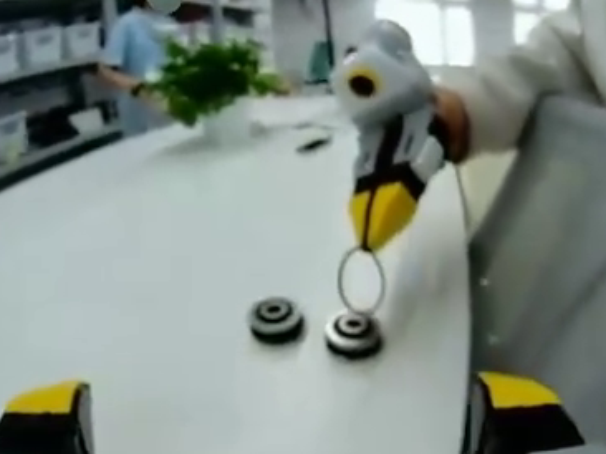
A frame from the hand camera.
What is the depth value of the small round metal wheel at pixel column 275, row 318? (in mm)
About 265 mm.

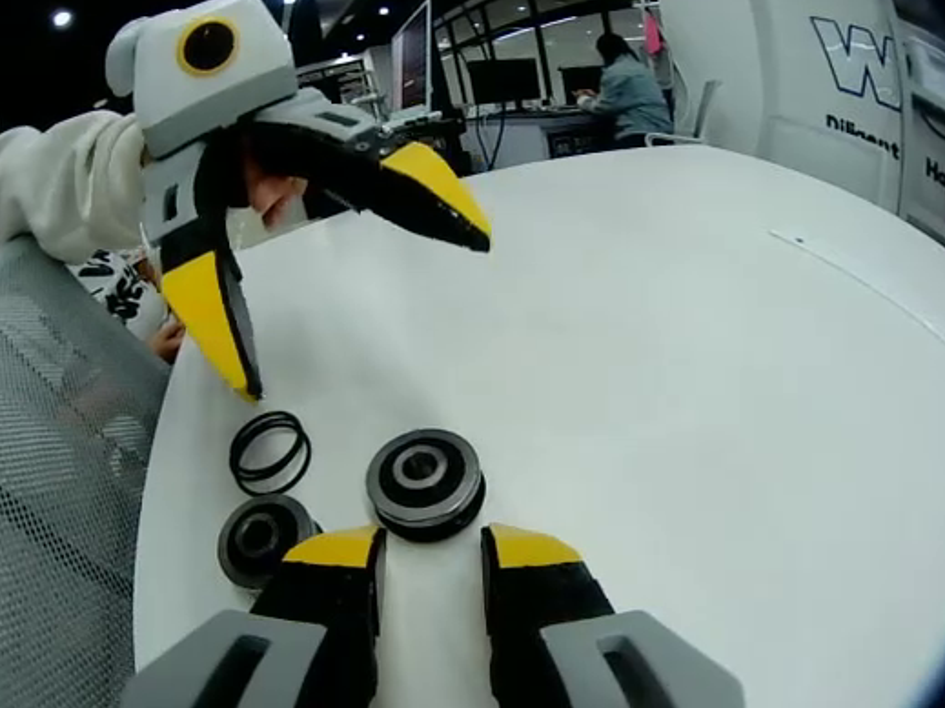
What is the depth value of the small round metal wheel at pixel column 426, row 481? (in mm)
About 126 mm.

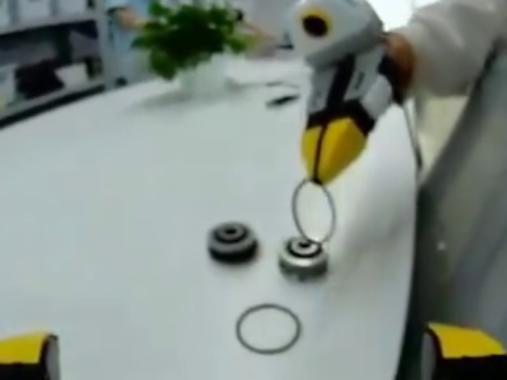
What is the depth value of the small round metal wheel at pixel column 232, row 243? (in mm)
About 279 mm.

